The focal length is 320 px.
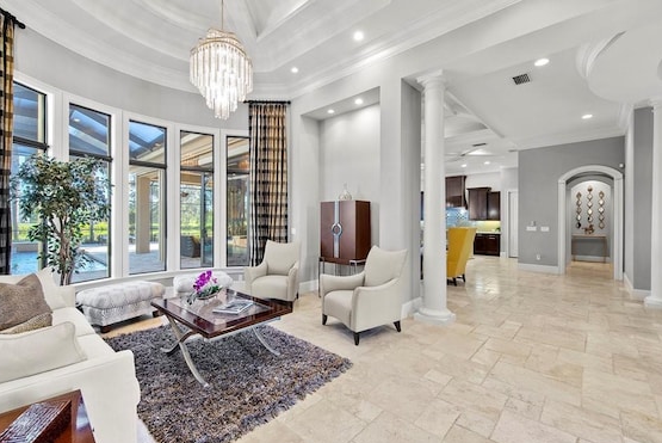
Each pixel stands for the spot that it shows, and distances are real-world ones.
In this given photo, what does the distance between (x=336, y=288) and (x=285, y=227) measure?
81.7 inches

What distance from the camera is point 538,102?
557 centimetres

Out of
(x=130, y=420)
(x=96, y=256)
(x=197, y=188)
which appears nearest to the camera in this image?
(x=130, y=420)

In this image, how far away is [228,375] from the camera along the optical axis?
2605 millimetres

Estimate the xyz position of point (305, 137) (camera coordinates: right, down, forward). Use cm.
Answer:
(-47, -149, 559)

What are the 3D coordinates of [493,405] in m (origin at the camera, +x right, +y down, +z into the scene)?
(1.16, 1.32, 2.36)

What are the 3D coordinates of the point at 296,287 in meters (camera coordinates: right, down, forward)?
(-0.52, 0.96, 4.60)

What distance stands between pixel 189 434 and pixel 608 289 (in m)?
7.17

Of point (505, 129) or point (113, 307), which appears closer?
point (113, 307)

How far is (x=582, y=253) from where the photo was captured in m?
9.86

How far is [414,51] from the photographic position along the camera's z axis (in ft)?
13.0

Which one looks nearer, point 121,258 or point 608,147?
point 121,258

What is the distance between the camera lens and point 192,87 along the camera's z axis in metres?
5.17

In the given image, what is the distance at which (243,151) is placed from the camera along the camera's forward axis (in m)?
5.88

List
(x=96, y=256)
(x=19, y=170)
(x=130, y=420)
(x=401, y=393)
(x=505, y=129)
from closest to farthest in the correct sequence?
(x=130, y=420)
(x=401, y=393)
(x=19, y=170)
(x=96, y=256)
(x=505, y=129)

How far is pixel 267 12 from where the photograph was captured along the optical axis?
412 centimetres

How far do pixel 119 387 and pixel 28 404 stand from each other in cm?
35

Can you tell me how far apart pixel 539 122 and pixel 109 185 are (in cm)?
772

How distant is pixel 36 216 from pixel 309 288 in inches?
154

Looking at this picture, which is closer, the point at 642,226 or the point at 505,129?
the point at 642,226

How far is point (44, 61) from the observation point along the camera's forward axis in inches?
139

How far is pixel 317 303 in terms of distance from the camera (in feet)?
15.8

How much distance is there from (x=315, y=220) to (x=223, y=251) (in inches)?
69.2
